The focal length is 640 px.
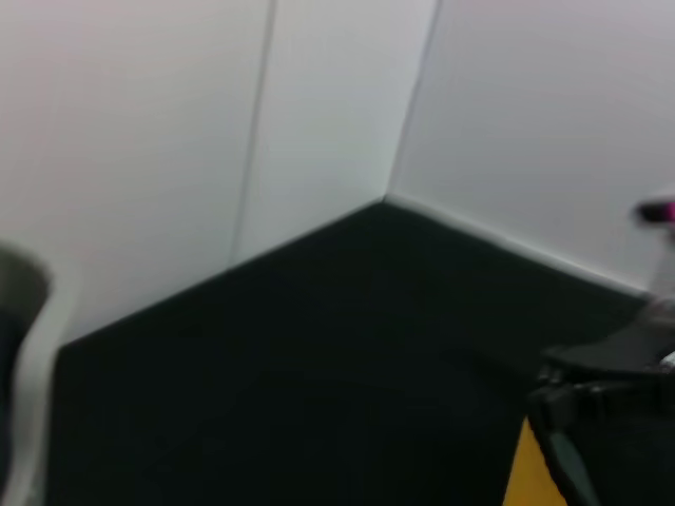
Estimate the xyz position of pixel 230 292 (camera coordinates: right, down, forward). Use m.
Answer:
(-0.097, 0.036, 0.624)

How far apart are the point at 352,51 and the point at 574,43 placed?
30.9 centimetres

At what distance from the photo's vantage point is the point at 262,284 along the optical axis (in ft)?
2.146

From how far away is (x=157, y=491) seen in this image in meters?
0.394

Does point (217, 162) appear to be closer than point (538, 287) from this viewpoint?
Yes

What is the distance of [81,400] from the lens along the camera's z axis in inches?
17.71

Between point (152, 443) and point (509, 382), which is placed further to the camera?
point (509, 382)

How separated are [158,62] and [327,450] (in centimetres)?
30.4

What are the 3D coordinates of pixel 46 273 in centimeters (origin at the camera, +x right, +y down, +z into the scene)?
(-10.2, 0.6, 23.3)

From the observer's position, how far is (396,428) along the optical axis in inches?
19.56

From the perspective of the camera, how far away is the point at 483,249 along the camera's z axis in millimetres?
895

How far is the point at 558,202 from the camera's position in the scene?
887mm

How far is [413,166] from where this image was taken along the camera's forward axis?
935mm

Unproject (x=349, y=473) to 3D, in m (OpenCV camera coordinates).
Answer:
(0.013, 0.149, 0.441)

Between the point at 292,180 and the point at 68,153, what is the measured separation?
0.300 m

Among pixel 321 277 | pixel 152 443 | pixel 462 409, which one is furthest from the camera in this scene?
pixel 321 277

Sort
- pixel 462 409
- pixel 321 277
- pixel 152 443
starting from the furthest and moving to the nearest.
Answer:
pixel 321 277 > pixel 462 409 > pixel 152 443

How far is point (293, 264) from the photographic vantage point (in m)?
0.713

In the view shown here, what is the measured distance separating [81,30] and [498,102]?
23.80 inches

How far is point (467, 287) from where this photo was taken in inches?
30.28

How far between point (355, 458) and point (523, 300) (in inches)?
15.33

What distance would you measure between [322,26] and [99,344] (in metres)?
0.361

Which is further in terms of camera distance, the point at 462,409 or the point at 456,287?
the point at 456,287
